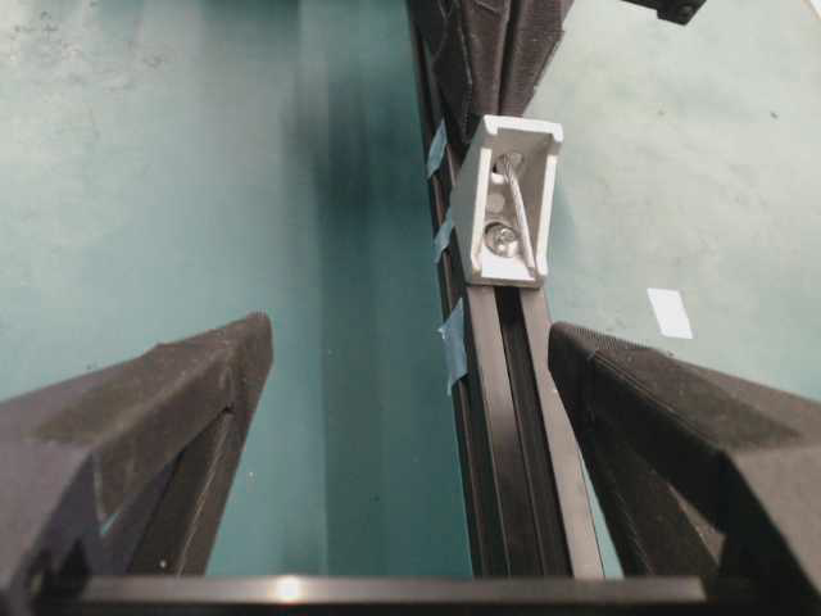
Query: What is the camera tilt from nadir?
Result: 39 degrees
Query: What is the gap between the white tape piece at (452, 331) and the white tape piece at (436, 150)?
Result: 47 mm
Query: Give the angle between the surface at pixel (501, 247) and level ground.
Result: 9 degrees
